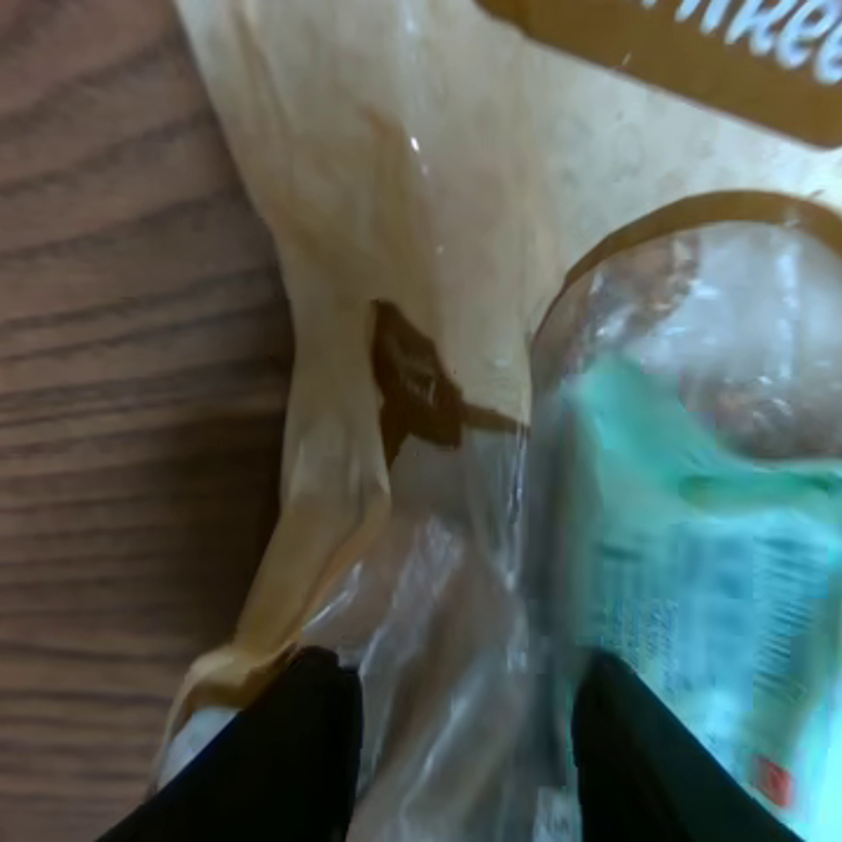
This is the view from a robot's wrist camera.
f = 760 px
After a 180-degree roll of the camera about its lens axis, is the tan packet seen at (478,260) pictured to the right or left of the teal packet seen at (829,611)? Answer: right
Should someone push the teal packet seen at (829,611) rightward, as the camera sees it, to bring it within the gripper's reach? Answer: no
